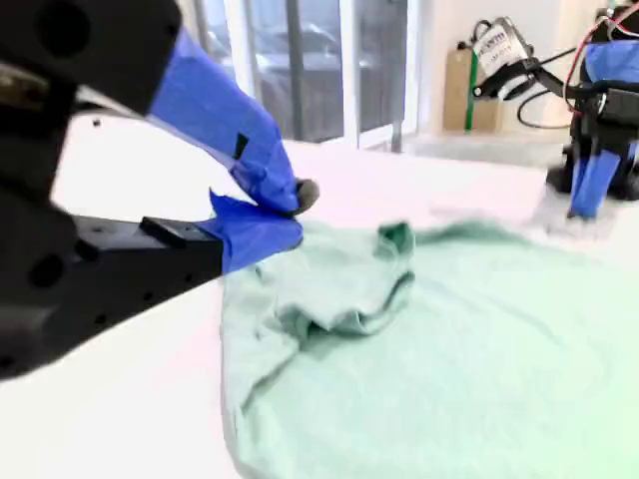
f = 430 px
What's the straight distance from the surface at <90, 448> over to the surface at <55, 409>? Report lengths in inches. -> 1.3 in
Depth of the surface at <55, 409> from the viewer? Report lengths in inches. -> 7.4 in
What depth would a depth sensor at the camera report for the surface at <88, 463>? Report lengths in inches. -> 6.4 in
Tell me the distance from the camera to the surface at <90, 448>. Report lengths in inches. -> 6.6 in
